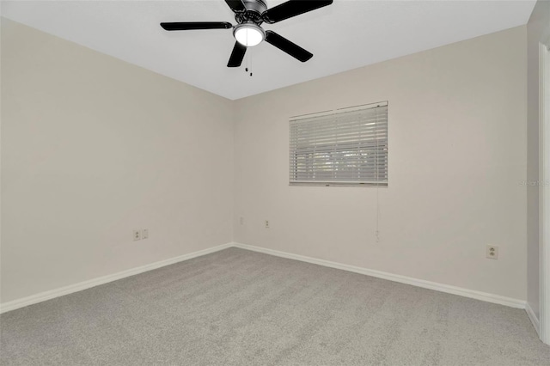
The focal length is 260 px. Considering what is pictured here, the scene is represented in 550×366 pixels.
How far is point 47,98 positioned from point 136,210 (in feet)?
4.39

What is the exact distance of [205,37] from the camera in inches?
92.4

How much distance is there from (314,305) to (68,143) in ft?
8.87

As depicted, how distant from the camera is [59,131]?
7.80ft

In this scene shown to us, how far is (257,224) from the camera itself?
12.8 ft

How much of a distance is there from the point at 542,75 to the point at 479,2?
688 mm

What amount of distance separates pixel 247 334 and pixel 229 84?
9.78 feet

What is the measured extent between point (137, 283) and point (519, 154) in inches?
146

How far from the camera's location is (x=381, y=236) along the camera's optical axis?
282 cm

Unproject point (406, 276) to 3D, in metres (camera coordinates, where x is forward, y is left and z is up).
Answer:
(2.68, -1.37, -0.97)

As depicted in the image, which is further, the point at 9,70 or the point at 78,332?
the point at 9,70

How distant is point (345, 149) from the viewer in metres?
3.11

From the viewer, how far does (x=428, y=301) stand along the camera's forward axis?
2.26 metres

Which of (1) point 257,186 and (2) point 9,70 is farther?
(1) point 257,186

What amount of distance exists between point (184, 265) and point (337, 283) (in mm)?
1852

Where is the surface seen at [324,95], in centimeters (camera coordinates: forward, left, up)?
(326, -63, 110)

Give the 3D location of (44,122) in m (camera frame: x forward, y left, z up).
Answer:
(2.29, 2.05, 0.54)

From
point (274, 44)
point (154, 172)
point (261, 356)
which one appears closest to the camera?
point (261, 356)

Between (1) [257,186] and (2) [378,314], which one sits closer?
(2) [378,314]

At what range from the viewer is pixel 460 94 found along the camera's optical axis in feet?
7.88

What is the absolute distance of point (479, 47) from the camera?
232cm

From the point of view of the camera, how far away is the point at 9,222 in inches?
82.9

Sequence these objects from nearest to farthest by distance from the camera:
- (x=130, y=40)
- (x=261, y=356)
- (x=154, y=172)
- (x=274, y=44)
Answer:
(x=261, y=356)
(x=274, y=44)
(x=130, y=40)
(x=154, y=172)
